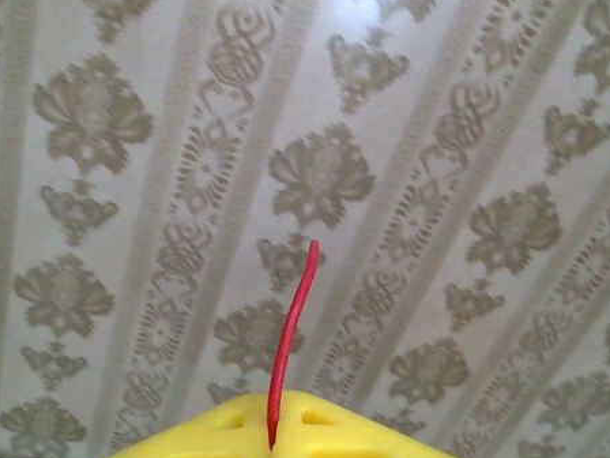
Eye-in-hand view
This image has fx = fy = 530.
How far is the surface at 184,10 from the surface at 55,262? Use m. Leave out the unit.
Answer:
0.184
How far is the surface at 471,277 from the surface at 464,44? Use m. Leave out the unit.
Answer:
0.163
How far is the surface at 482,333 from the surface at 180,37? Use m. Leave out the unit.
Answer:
0.303
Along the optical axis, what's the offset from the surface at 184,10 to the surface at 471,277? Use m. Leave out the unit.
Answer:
0.111
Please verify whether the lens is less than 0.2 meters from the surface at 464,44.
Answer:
no
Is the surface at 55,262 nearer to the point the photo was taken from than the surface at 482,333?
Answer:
yes
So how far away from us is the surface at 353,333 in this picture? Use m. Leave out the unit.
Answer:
0.400
